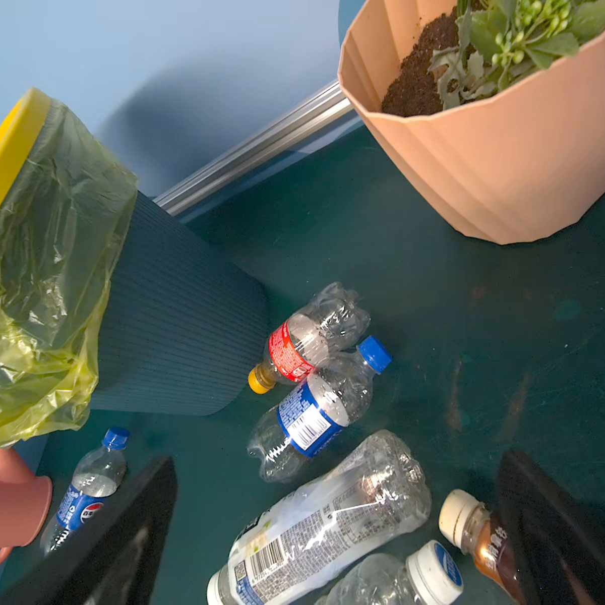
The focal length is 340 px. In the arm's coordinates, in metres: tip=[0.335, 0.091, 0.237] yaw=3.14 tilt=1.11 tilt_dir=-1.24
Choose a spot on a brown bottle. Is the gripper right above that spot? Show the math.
Brown bottle: pixel (471, 528)
Where the gripper would land: (484, 486)
Gap right in the image ~ -0.007 m
Gap up in the image ~ -0.023 m
Image right, in the arm's axes = (cos(yaw), sin(yaw)) = (cos(3.14), sin(3.14)) = (-1.000, 0.002)
Image up, in the arm's axes = (-sin(yaw), cos(yaw)) = (-0.002, -1.000)
Move = gap right * image right + gap up * image up = -0.007 * (-1.000, 0.002) + (-0.023) * (-0.002, -1.000) = (0.007, 0.023) m
Goal = tip + move = (0.335, 0.091) + (0.007, 0.023) = (0.342, 0.114) m
Distance to move = sqrt(0.007**2 + 0.023**2) = 0.024 m
Lined up (within 0.02 m)? 0.024 >= 0.02, so no
